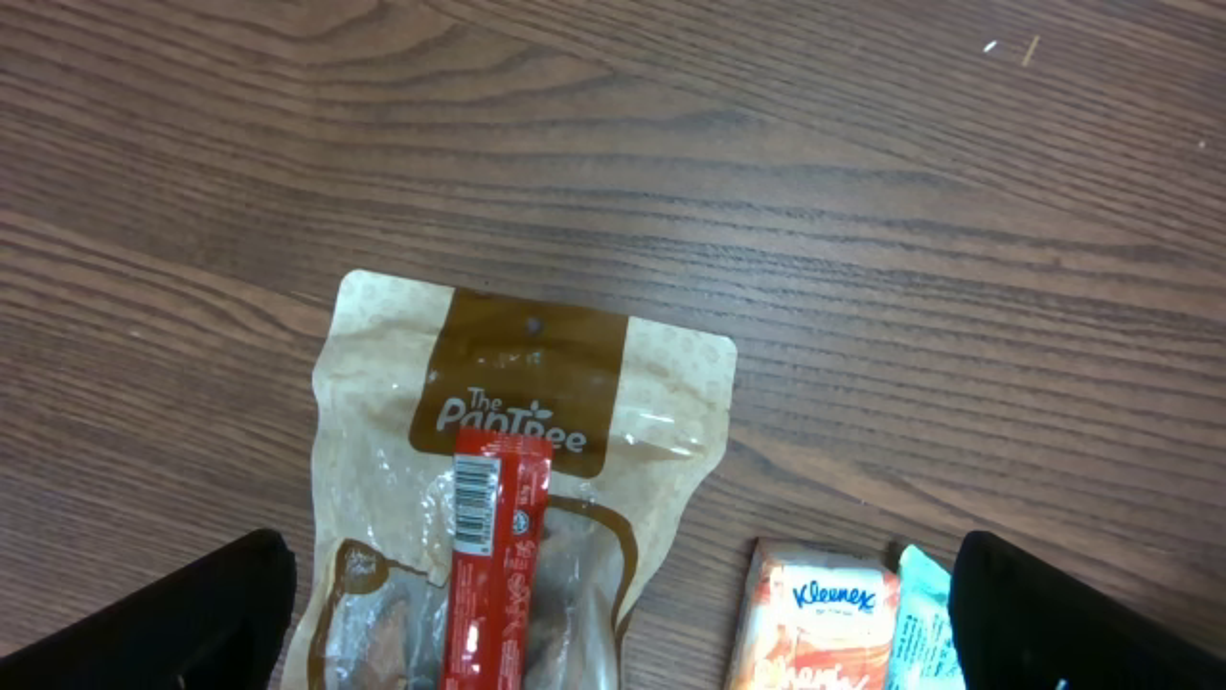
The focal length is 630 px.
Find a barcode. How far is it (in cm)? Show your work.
Location: (474, 468)
Edges: (476, 457), (476, 554)
Size in the image = 554 - 457 = 97 px
Actual size ~ 3.3 cm
Distance = focal length * actual size / size in the image = 630 * 3.3 / 97 = 21.4 cm
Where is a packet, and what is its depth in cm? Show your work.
Location: (818, 610)
Edges: (743, 612), (892, 638)
Size in the image = sqrt((892 - 743)**2 + (638 - 612)**2) = 151 px
Actual size ~ 5.4 cm
Distance = focal length * actual size / size in the image = 630 * 5.4 / 151 = 22.5 cm
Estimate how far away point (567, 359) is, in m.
0.231
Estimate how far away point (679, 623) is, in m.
0.248
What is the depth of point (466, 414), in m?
0.220
